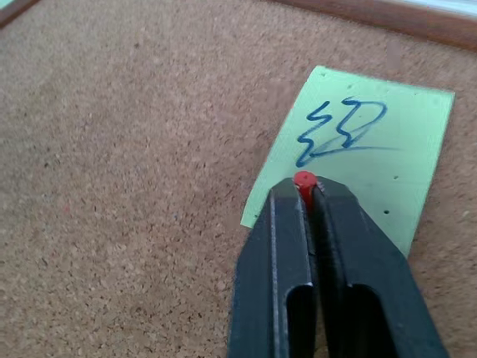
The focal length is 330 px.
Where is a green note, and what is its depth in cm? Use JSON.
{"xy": [367, 154], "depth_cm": 11.3}
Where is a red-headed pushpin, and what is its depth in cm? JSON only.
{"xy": [303, 180], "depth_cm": 9.8}
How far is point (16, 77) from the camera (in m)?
0.187
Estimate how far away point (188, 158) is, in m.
0.129
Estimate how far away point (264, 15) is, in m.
0.168
